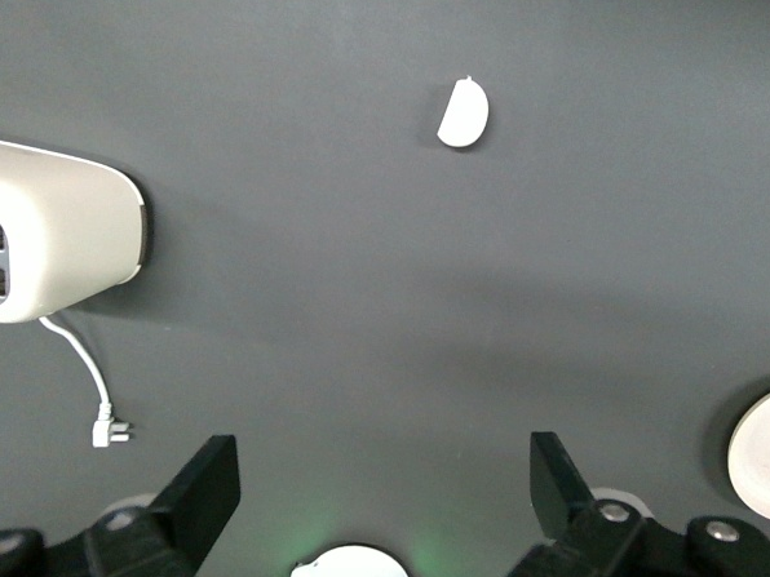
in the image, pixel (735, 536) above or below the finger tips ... Below.
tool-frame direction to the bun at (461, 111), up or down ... Up.
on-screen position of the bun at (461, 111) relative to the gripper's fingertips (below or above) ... Above.
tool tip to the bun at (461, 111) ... 40 cm.
